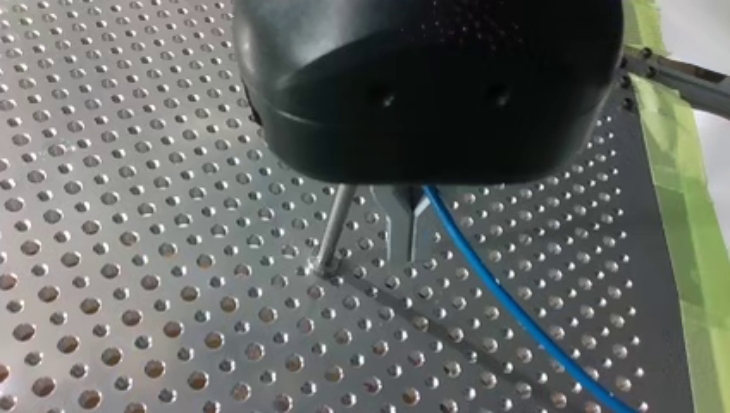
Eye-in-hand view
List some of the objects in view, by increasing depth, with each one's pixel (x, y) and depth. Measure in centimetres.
1. metal rod: [341, 203], 24.4 cm
2. green tape: [698, 252], 36.9 cm
3. gray metal bar: [705, 90], 49.6 cm
4. green tape: [641, 18], 54.3 cm

